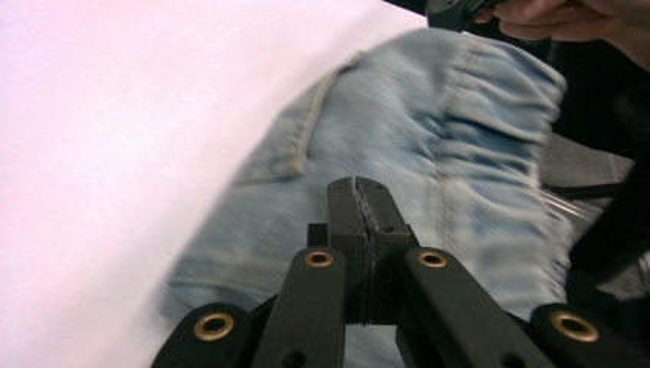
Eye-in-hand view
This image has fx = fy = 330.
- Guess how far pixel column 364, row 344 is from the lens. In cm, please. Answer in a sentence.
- The depth of pixel column 364, row 344 is 11.1 cm.
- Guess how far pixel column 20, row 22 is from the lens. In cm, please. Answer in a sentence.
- The depth of pixel column 20, row 22 is 27.8 cm.
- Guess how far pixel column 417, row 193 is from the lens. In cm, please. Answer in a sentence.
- The depth of pixel column 417, row 193 is 12.4 cm.
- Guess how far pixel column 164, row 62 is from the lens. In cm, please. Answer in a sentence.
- The depth of pixel column 164, row 62 is 28.3 cm.
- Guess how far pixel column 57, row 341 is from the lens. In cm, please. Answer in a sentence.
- The depth of pixel column 57, row 341 is 14.6 cm.
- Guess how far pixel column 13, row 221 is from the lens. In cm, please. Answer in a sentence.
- The depth of pixel column 13, row 221 is 17.4 cm.
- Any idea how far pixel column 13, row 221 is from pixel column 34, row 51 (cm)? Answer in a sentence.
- Pixel column 34, row 51 lies at a distance from pixel column 13, row 221 of about 16.3 cm.
